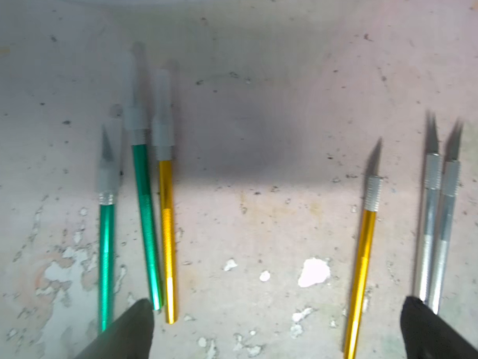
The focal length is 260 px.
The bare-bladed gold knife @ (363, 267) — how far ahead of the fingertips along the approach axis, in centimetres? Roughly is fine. 5 centimetres
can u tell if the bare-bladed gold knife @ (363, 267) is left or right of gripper right
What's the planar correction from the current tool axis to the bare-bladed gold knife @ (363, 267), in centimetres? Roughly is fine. right by 5 centimetres; down by 5 centimetres
